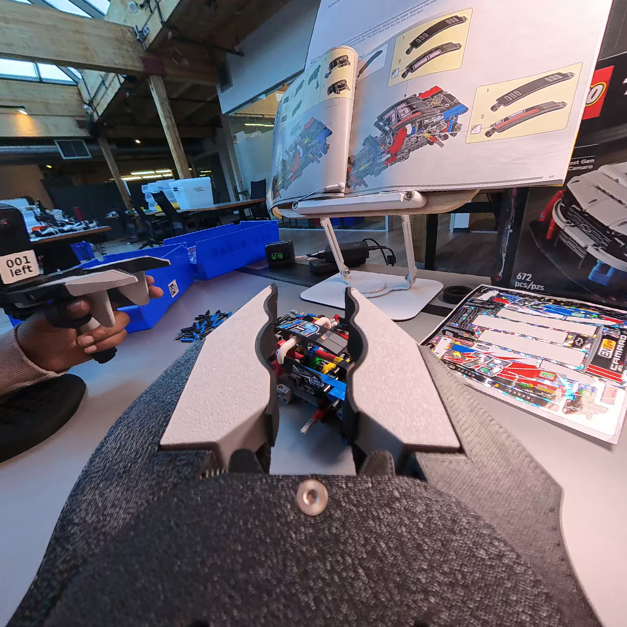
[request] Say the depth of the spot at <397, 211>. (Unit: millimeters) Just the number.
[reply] 354
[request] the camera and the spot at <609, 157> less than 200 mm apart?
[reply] no
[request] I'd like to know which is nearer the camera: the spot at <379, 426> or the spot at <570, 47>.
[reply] spot at <379, 426>
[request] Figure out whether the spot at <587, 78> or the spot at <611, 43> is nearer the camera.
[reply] spot at <587, 78>
